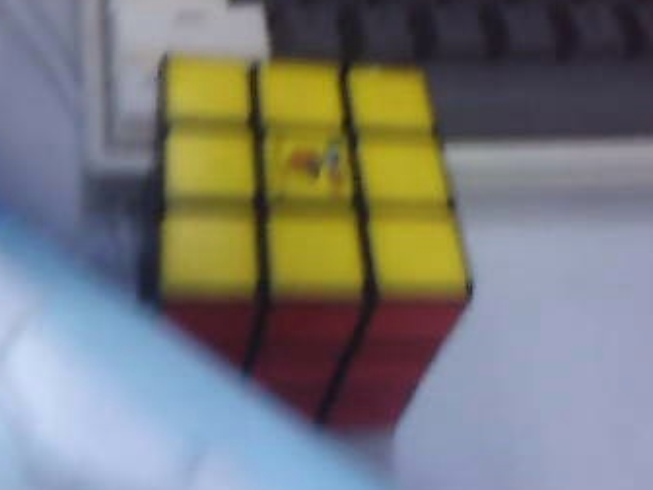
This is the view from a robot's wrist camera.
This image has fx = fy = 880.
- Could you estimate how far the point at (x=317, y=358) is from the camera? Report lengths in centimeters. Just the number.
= 17.0
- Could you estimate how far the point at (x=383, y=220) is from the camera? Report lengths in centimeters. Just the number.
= 16.4
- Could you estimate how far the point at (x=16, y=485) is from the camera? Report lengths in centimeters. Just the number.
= 11.7
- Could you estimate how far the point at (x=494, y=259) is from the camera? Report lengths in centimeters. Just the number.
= 23.6
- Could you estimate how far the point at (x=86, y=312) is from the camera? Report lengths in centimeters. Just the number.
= 13.4
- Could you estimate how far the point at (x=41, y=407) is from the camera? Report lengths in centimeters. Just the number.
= 12.0
